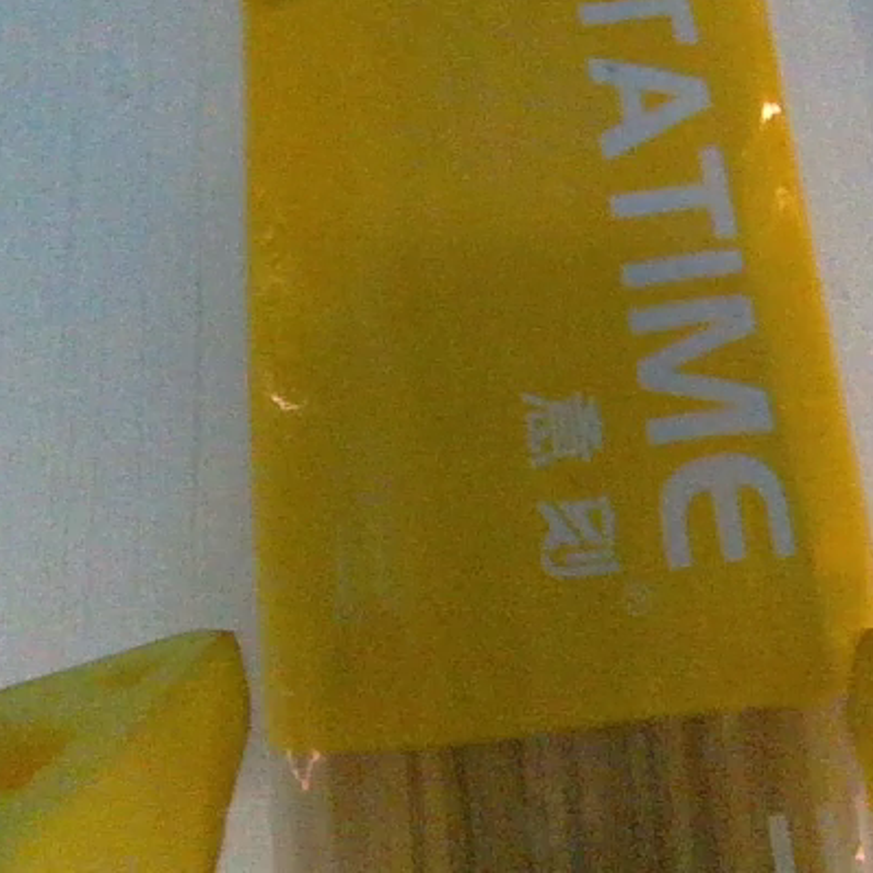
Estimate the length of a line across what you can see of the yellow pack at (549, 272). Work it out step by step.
Physical span ≈ 7.3 cm
Opposite edges: (250, 288), (812, 258)
Apparent span = √((812 - 250)² + (288 - 258)²) = 563 px
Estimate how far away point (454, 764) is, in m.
0.092
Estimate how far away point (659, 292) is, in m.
0.105
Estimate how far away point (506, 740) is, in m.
0.092
